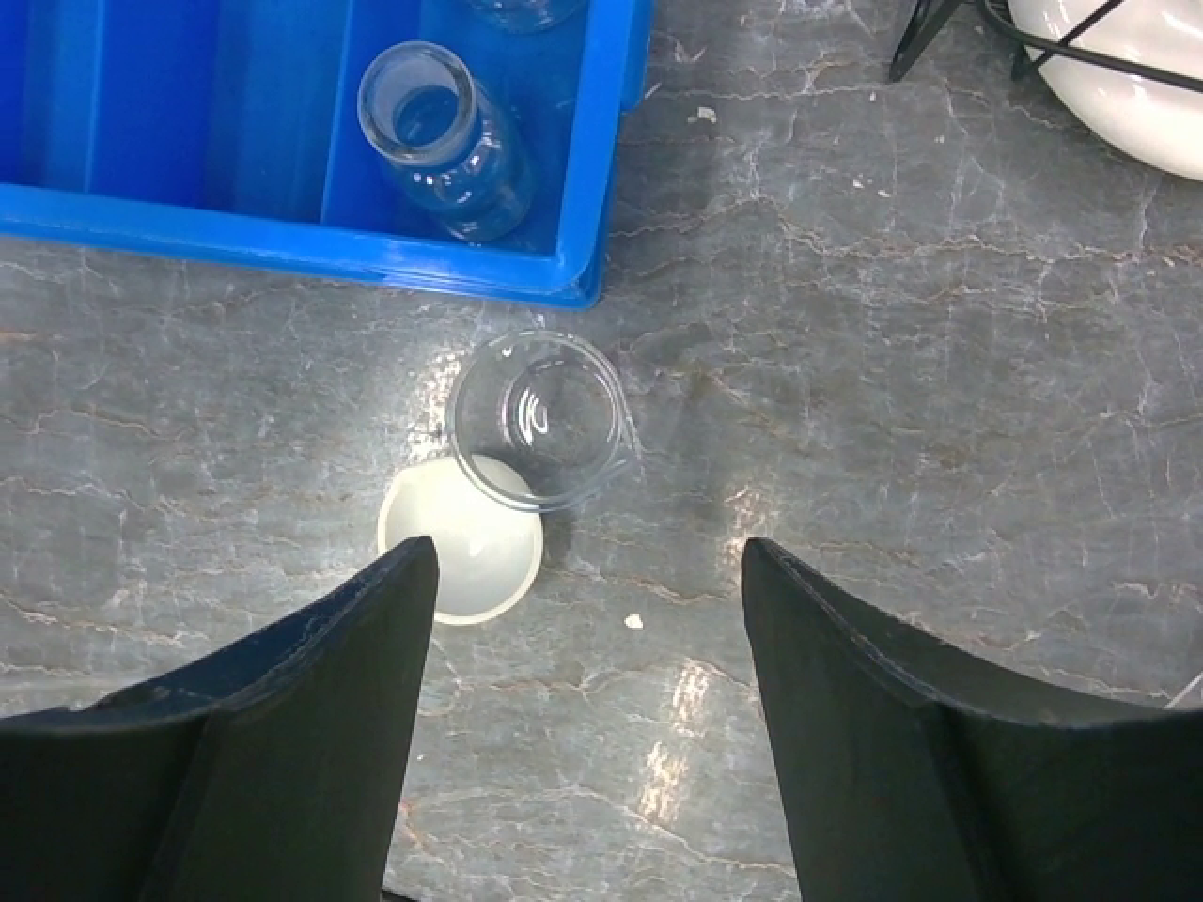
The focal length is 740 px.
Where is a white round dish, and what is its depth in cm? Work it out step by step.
Pixel: (485, 544)
Opposite edges: (386, 500), (524, 591)
Size in pixels = sqrt((524 - 386)**2 + (591 - 500)**2) = 165 px
Actual size ~ 6.4 cm
Distance from the camera = focal length * actual size / size in pixels = 740 * 6.4 / 165 = 28.7 cm
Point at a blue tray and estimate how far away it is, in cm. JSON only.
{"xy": [181, 130], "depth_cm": 28.2}
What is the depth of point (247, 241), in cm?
21.7
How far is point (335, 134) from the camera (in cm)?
23.6
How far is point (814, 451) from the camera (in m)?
0.29
